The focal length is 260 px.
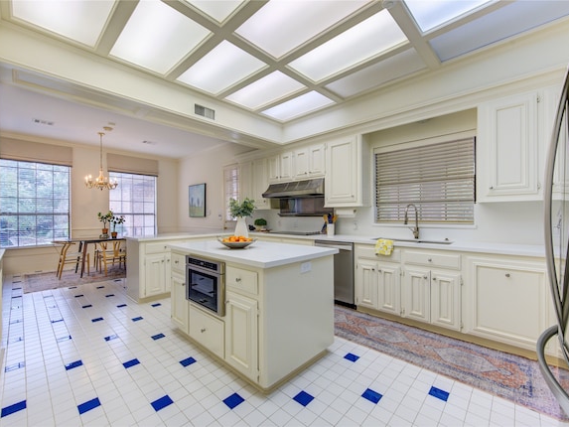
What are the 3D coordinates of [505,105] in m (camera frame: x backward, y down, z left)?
(-2.48, -1.04, -2.14)

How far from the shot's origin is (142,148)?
614 centimetres

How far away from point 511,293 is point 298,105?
132 inches

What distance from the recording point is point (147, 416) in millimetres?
1585

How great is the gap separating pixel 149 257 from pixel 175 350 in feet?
5.46

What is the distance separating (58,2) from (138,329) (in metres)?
3.03

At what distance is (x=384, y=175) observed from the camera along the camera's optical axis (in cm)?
370

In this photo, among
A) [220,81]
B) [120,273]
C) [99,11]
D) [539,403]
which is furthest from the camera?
[120,273]

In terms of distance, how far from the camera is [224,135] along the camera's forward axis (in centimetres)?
401

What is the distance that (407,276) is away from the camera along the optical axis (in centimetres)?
283

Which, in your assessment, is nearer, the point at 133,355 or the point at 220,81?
the point at 133,355

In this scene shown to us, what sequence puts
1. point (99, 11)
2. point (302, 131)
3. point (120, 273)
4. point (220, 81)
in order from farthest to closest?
point (120, 273)
point (302, 131)
point (220, 81)
point (99, 11)

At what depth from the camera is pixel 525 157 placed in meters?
2.39

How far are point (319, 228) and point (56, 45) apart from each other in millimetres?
3848

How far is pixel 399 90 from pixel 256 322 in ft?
10.4

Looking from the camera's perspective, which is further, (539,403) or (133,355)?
(133,355)

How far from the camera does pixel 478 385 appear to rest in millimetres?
1869

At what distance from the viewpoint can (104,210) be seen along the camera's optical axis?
6.22 metres

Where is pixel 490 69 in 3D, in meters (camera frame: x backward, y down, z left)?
(-2.58, -1.45, -2.06)

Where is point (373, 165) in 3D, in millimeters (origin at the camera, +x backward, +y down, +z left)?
(-3788, -713, -1322)

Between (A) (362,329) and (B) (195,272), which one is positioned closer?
(B) (195,272)

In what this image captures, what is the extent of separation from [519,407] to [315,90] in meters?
3.49

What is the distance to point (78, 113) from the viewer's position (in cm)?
400
